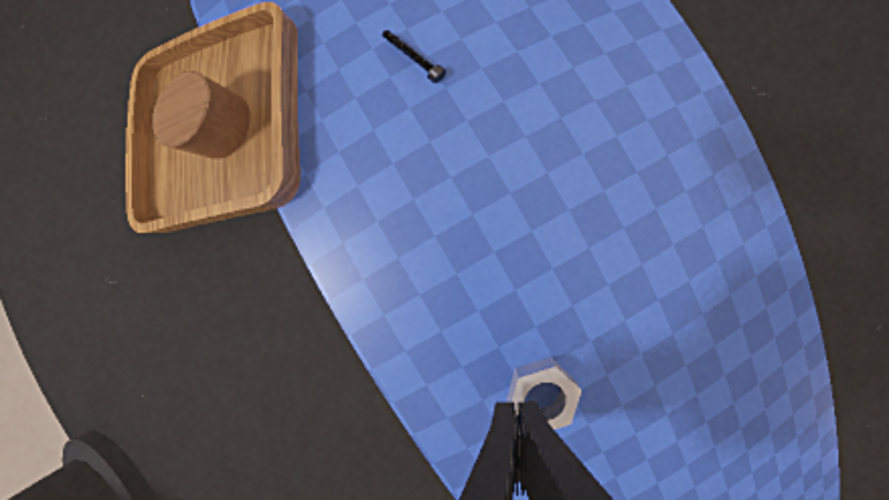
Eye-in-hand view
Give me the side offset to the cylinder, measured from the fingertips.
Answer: 11.5 centimeters left.
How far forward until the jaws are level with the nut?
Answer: Approximately 1.6 centimeters.
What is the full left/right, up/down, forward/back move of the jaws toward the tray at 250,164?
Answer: 11.2 centimeters left, 10.0 centimeters up, 2.4 centimeters forward.
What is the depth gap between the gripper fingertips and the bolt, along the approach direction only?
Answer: Approximately 2.1 centimeters.
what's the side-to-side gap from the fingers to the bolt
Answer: 3.8 centimeters left.
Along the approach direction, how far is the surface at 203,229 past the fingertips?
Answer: Approximately 2.8 centimeters.
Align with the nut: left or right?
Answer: Right.
